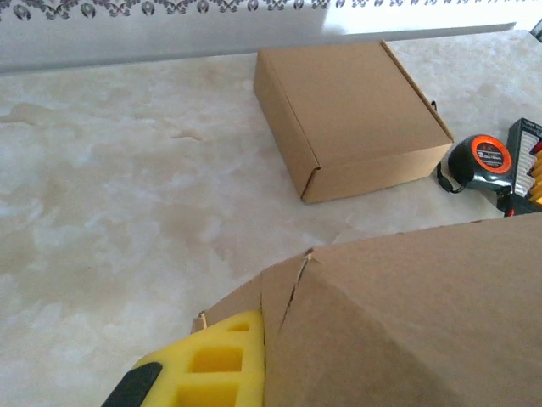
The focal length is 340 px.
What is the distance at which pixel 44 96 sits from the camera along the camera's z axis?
12.92 inches

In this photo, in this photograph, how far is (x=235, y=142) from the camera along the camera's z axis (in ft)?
1.115

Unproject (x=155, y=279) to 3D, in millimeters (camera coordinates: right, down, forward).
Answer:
(-90, 59, 259)

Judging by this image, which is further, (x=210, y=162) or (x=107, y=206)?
(x=210, y=162)

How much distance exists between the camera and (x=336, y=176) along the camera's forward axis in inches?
11.45

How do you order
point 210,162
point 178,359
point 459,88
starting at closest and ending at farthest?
point 178,359, point 210,162, point 459,88

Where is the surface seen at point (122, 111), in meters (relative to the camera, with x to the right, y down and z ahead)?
(-0.151, -0.093, 0.335)

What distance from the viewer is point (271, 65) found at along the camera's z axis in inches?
13.00

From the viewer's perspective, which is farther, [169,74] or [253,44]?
[253,44]

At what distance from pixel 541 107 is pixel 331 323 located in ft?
1.835

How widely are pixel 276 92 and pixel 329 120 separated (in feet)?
0.197

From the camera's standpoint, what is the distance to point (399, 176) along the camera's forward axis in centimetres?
33.1

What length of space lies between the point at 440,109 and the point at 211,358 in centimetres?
44.3

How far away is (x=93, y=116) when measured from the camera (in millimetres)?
326

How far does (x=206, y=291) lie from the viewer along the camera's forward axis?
0.858 feet

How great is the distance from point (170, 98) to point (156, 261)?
18.1cm

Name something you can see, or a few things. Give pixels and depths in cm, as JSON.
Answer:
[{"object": "closed box", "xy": [352, 118], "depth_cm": 31.0}, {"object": "table", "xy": [128, 195], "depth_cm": 29.1}, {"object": "tape measure", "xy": [479, 161], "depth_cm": 33.3}]

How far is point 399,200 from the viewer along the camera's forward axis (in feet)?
1.108
